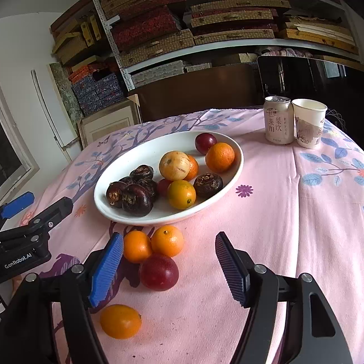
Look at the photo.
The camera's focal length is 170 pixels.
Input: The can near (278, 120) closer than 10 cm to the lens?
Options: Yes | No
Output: No
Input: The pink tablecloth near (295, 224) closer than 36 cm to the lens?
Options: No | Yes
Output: Yes
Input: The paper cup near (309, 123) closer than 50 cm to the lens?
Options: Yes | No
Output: Yes
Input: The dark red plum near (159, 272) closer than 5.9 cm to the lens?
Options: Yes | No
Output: No
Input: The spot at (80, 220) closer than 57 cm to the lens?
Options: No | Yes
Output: Yes
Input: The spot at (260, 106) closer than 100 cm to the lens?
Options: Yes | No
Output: Yes
